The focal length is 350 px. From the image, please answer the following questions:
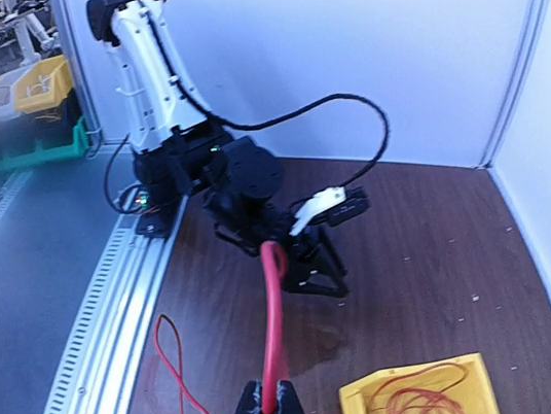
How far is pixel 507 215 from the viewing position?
2.126 ft

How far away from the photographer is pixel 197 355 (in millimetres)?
452

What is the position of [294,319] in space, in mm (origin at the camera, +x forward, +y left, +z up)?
(498, -29, -166)

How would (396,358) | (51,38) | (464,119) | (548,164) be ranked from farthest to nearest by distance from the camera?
(51,38) > (464,119) > (548,164) > (396,358)

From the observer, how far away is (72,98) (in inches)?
28.00

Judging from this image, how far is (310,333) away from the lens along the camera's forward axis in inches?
18.97

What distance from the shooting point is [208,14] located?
1.988ft

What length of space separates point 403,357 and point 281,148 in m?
0.545

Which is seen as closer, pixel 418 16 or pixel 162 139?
pixel 162 139

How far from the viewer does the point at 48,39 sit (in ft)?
3.360

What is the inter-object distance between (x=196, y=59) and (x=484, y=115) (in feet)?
2.231

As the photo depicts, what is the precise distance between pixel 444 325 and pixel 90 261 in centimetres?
60.9

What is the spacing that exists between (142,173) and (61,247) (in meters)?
0.228

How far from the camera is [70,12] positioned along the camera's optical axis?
587 millimetres

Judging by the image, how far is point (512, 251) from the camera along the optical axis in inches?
22.72

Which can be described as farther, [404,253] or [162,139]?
[404,253]

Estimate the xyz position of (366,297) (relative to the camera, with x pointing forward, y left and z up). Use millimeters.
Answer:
(523, -143, -140)

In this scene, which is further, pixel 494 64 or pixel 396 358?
pixel 494 64

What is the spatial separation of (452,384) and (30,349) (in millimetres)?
633

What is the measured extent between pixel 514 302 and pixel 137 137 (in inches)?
27.64

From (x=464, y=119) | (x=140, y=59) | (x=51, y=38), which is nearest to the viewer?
(x=140, y=59)

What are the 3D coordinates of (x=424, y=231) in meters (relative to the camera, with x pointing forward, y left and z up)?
(0.620, -0.281, -0.045)

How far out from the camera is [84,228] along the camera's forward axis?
0.620m
